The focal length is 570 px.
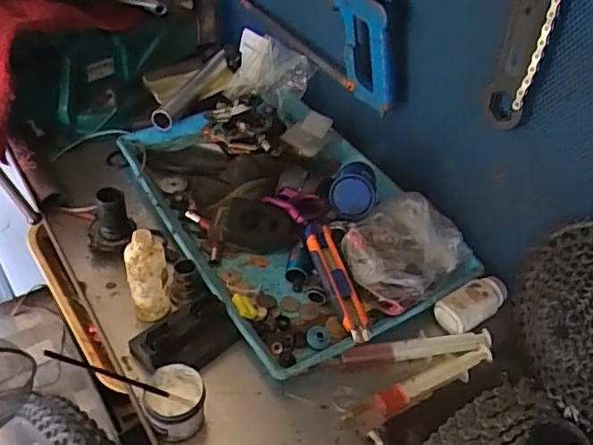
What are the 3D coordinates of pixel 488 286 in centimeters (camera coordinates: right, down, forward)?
(21.5, 7.2, 63.7)

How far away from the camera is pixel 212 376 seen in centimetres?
57.9

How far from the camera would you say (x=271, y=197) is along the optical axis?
2.322 feet

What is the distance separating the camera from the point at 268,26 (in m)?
0.94

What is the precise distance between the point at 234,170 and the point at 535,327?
429 mm

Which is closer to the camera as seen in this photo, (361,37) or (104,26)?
(361,37)

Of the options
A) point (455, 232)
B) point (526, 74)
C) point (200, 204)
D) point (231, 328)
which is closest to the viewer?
point (526, 74)

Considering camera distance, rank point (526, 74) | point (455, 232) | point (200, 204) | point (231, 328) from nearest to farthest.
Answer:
point (526, 74)
point (231, 328)
point (455, 232)
point (200, 204)

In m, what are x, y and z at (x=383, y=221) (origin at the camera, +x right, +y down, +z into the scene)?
(0.103, -0.002, 0.668)

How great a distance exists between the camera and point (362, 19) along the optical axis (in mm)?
677

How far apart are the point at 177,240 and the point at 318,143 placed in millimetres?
242

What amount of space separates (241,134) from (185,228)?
6.47 inches

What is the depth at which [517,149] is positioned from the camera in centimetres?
58.4

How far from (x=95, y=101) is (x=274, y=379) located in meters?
0.50

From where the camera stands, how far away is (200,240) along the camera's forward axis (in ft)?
2.35

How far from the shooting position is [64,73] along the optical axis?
78.0 cm

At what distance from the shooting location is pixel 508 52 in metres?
0.55

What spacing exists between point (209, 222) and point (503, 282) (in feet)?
1.19

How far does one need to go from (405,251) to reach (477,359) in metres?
0.14

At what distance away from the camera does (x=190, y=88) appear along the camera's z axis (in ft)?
3.10

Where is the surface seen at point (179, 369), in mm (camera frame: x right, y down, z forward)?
(-110, 139, 536)

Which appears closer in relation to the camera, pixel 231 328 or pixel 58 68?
pixel 231 328
